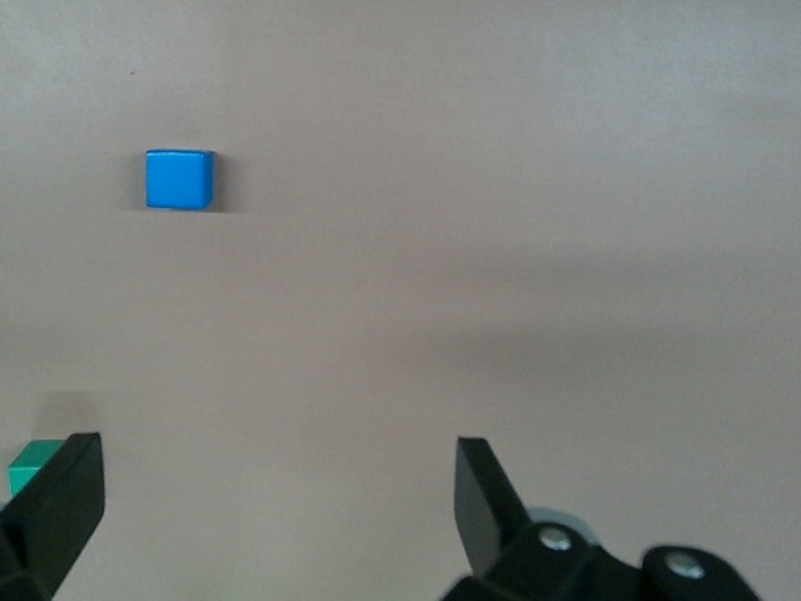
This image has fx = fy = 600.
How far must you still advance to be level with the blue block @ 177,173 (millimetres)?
approximately 362 mm
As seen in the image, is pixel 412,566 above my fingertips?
no
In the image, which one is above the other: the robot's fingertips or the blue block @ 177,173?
the blue block @ 177,173
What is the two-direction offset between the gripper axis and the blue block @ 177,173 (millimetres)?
left 112 mm and up 70 mm
